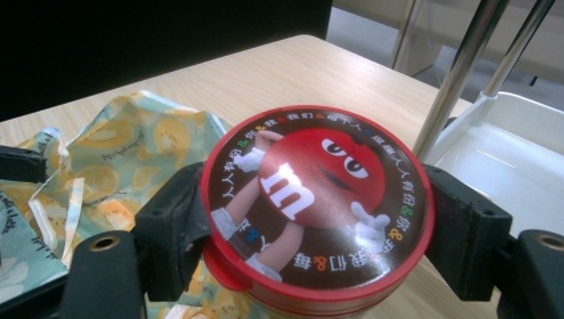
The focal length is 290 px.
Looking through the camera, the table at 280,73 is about 47.5 cm away.
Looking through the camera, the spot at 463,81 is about 16.8 cm away.
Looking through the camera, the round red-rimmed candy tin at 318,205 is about 7.7 cm away.
